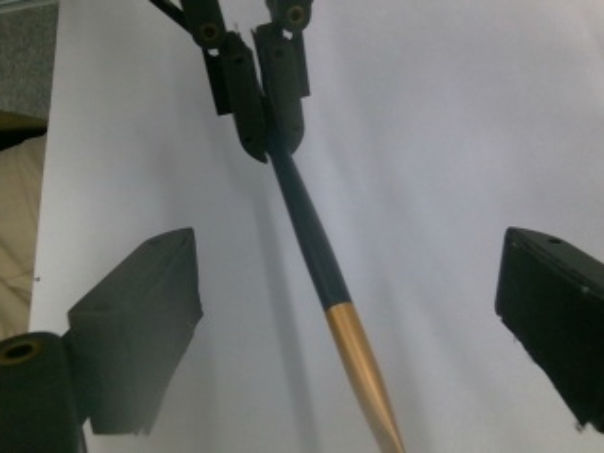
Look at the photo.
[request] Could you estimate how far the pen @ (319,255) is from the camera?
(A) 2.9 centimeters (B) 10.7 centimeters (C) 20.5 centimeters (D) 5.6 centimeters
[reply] (B) 10.7 centimeters
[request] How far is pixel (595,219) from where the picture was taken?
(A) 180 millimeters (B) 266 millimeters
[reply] (A) 180 millimeters
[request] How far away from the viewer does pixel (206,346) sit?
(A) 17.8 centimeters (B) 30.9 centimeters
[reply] (A) 17.8 centimeters
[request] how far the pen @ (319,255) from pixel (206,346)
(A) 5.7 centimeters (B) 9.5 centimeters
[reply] (B) 9.5 centimeters
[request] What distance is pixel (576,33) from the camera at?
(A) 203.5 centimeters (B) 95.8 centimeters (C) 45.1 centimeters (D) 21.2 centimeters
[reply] (D) 21.2 centimeters
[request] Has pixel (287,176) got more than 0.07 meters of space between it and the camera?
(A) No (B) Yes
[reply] (B) Yes
